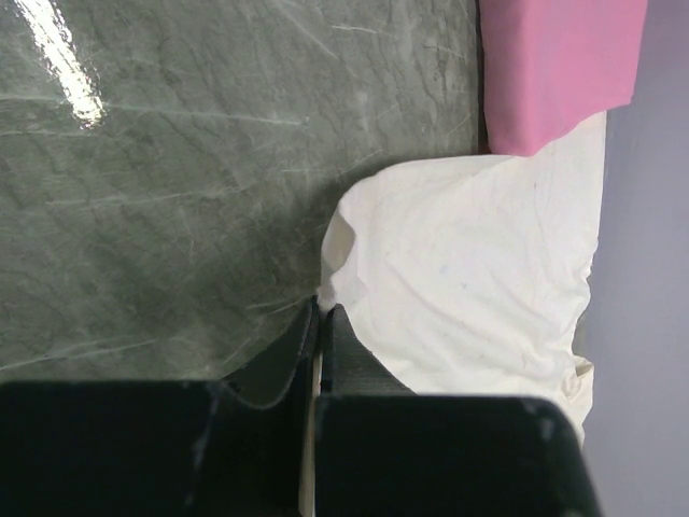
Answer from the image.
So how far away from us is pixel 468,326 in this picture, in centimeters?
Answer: 38.2 centimeters.
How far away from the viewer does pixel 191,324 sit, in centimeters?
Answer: 21.3 centimeters.
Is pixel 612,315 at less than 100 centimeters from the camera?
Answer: Yes.
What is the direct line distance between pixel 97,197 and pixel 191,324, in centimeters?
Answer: 7.6 centimeters.
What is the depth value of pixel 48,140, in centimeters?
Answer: 15.4 centimeters.
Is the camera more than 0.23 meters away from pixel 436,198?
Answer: Yes.
